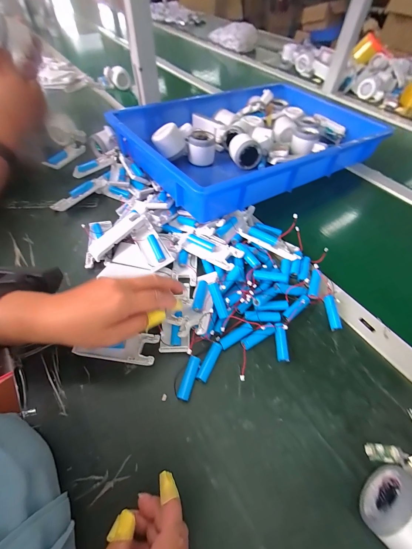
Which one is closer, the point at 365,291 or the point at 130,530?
the point at 130,530

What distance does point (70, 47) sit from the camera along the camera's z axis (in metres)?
1.321

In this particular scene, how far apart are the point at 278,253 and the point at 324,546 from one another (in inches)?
13.24

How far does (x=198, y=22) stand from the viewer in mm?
1415

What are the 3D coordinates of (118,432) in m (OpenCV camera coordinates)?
(-0.099, 0.179, 0.275)

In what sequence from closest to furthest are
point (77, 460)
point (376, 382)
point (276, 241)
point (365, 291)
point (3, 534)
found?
1. point (3, 534)
2. point (77, 460)
3. point (376, 382)
4. point (276, 241)
5. point (365, 291)

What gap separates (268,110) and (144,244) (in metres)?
0.513

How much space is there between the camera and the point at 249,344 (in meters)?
0.327

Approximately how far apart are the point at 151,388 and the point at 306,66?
1199mm

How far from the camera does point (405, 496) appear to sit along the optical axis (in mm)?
204

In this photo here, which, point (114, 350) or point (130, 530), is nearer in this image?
point (130, 530)

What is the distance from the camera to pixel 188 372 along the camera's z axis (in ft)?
0.986

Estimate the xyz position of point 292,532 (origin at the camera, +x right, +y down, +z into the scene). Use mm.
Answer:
(82, 244, 230)

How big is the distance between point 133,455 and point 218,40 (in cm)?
156.6

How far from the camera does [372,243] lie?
57.7cm

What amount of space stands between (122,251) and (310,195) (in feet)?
1.528

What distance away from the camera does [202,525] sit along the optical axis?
0.750 ft

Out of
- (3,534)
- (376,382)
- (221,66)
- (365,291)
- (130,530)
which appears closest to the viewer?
(3,534)

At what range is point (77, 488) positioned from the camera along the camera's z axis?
0.244 m

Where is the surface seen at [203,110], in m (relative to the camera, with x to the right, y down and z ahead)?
(-0.005, -0.418, 0.620)

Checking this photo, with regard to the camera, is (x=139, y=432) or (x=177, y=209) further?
(x=177, y=209)

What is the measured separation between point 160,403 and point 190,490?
8.7 cm

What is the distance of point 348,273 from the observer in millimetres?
606
